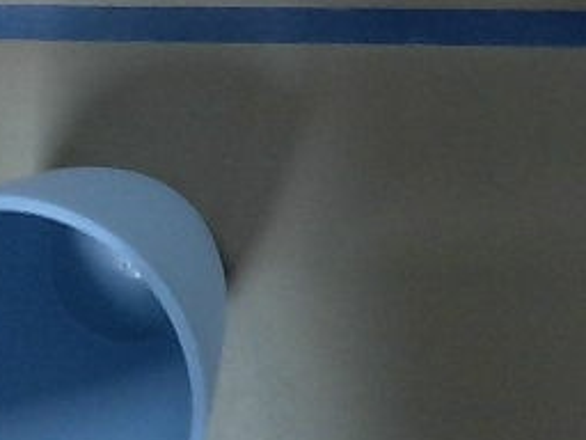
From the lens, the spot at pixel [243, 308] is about 28.2 centimeters away.
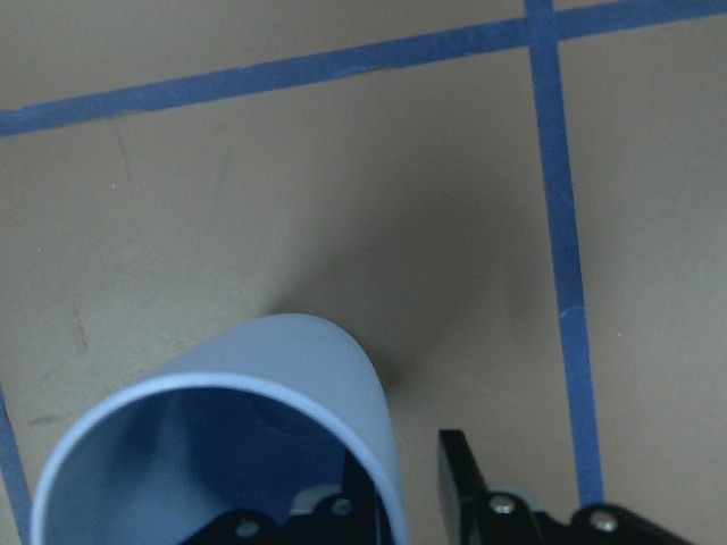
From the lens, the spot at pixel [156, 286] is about 20.5 centimeters away.
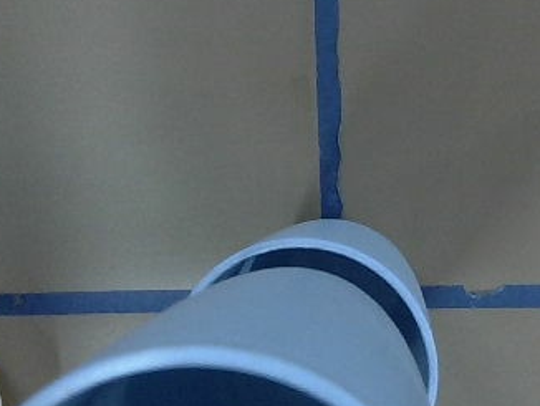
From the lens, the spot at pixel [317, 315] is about 17.0 centimeters away.
